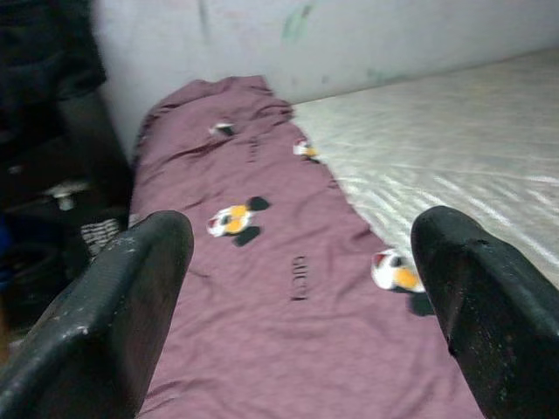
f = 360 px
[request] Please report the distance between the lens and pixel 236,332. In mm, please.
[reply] About 487 millimeters
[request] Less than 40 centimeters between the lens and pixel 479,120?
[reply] No
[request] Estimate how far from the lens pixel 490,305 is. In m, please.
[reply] About 0.065 meters
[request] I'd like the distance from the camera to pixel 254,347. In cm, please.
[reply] About 46.1 centimeters
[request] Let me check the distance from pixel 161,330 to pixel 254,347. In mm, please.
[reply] About 409 millimeters
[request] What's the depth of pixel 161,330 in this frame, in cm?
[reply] About 8.2 centimeters
